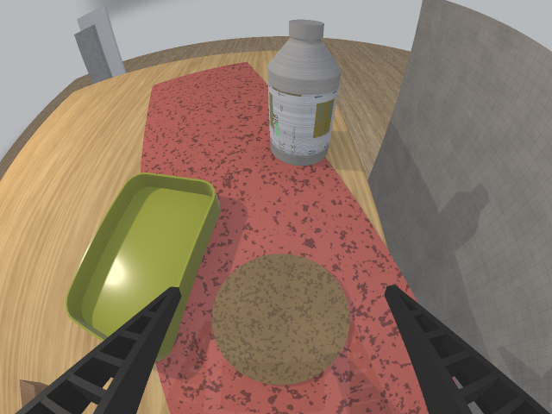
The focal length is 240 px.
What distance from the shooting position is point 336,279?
178 mm

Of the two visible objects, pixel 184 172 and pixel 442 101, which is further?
pixel 442 101

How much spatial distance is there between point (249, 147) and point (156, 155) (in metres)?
0.122

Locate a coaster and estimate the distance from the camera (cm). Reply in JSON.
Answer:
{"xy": [280, 319], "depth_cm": 15.7}

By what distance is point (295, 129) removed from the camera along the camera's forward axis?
21.4 centimetres

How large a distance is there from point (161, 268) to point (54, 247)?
169 mm

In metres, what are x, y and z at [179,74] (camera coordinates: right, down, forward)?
(-0.215, -0.295, 0.438)

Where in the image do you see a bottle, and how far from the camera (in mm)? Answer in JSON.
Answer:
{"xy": [302, 95], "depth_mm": 183}

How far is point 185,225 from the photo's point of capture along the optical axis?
20.6cm

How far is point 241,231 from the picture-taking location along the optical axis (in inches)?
8.09

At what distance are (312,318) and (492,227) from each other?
393 mm

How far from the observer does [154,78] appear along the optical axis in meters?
0.440

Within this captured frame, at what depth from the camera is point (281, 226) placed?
8.19 inches

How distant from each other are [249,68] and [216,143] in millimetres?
255

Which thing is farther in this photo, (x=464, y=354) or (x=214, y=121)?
(x=214, y=121)

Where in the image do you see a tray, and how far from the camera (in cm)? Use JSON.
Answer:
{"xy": [143, 253], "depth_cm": 18.8}

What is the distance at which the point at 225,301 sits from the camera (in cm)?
16.5

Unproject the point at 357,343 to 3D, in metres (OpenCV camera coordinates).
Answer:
(0.060, 0.101, 0.147)

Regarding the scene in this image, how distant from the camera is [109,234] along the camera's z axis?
0.642 feet

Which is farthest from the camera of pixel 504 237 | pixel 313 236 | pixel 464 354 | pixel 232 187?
pixel 504 237
